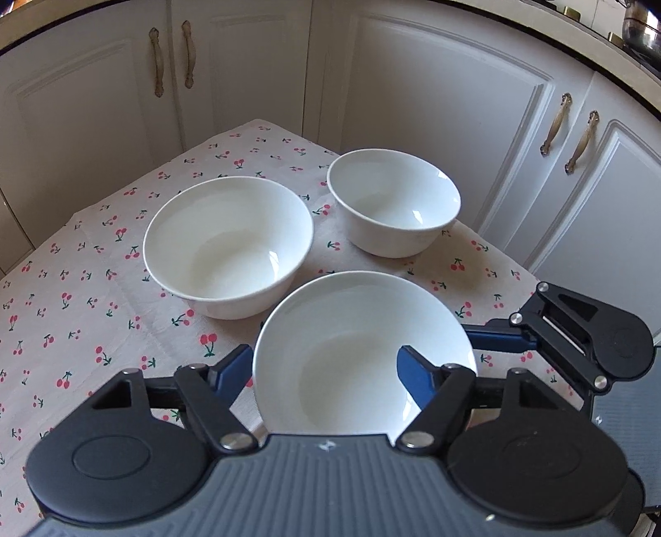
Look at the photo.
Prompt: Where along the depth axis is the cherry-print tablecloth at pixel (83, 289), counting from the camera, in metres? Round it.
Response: 0.20m.

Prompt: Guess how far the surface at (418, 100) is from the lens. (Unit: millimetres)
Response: 568mm.

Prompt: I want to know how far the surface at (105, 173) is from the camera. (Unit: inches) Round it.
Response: 17in.

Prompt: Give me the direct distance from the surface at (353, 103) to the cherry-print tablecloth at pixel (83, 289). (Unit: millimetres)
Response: 705mm.

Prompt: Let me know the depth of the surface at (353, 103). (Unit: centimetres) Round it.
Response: 68cm.

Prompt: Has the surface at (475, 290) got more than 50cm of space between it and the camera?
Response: Nope.

